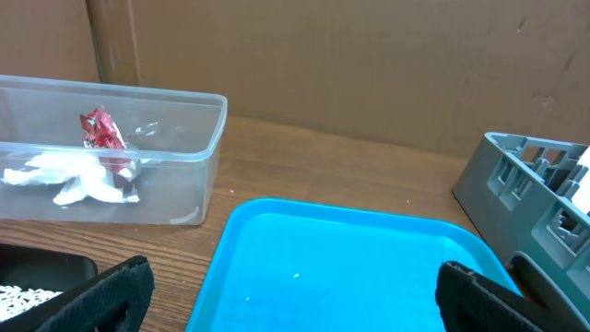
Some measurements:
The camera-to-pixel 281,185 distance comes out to 418 mm.
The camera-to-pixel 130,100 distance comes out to 416 mm.
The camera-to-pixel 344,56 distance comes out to 547 mm.
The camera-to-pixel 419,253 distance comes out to 335 mm.
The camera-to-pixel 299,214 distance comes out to 364 mm.
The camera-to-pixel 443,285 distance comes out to 92 mm.
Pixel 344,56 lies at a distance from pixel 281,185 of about 283 mm.
